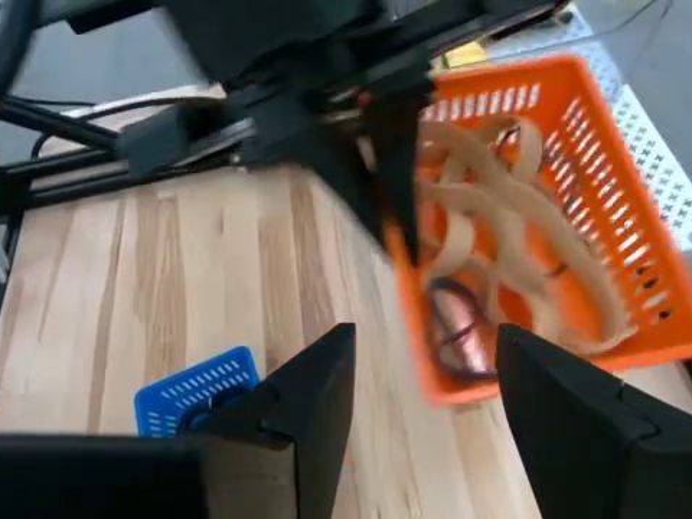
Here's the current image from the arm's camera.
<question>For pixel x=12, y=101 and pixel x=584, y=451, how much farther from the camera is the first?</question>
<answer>The distance from the camera to pixel x=12, y=101 minus the distance to pixel x=584, y=451 comes out to 47 centimeters.</answer>
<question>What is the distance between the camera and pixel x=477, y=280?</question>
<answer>Pixel x=477, y=280 sits 23 centimeters from the camera.</answer>
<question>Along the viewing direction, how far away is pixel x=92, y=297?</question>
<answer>From where the picture was taken, pixel x=92, y=297 is about 58 centimeters away.</answer>
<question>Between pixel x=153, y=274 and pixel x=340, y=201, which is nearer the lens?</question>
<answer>Of pixel x=340, y=201 and pixel x=153, y=274, the camera is closer to pixel x=340, y=201.</answer>
